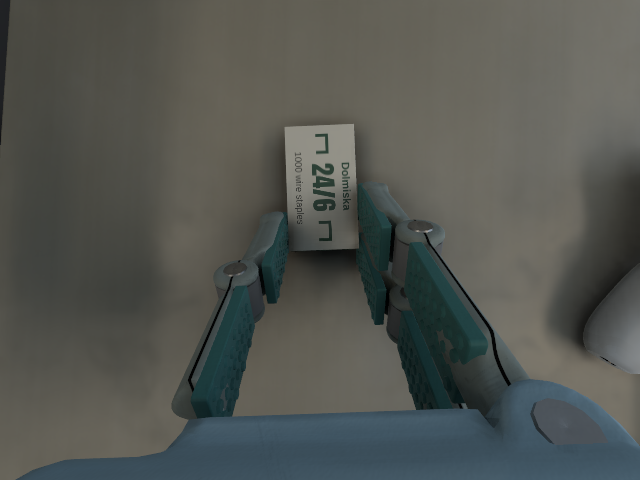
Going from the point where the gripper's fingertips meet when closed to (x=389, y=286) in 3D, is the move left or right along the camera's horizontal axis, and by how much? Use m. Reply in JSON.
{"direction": "right", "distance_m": 0.025}

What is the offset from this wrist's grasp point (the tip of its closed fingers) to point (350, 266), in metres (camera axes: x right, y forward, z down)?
(0.015, 0.026, 0.013)

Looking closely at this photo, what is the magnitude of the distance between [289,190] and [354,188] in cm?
3.2

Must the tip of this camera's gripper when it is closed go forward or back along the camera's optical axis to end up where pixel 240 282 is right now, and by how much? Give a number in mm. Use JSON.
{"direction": "back", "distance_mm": 39}

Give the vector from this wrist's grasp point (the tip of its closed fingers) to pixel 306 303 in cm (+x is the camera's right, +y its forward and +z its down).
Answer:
(-0.9, 2.6, 3.3)

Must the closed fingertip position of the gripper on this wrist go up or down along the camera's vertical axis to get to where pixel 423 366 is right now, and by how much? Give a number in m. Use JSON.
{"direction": "down", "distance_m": 0.032}

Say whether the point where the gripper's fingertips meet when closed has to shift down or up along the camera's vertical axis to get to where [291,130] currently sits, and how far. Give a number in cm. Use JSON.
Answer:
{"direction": "up", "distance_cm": 5.5}

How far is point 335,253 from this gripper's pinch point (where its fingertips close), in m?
0.028

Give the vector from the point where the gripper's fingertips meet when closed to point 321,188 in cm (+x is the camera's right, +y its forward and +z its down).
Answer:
(-0.1, 1.0, -2.7)

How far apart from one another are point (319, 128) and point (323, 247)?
5.8 centimetres

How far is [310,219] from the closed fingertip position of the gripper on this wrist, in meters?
0.016

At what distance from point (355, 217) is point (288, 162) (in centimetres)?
4.2

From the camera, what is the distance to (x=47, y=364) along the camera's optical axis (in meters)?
0.158

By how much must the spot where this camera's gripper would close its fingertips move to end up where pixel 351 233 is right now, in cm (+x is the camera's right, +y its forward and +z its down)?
(1.4, 0.9, -0.5)

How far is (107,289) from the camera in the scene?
6.24 inches

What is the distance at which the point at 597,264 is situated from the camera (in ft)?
0.508

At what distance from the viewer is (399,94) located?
159 millimetres

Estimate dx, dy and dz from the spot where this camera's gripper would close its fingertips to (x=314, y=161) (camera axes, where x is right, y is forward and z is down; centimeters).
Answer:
(-0.4, 1.0, -4.0)

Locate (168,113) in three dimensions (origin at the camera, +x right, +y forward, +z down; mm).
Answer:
(-85, 161, -71)

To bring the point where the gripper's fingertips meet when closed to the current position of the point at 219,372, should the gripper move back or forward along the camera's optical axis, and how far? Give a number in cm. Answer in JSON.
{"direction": "back", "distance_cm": 6.6}
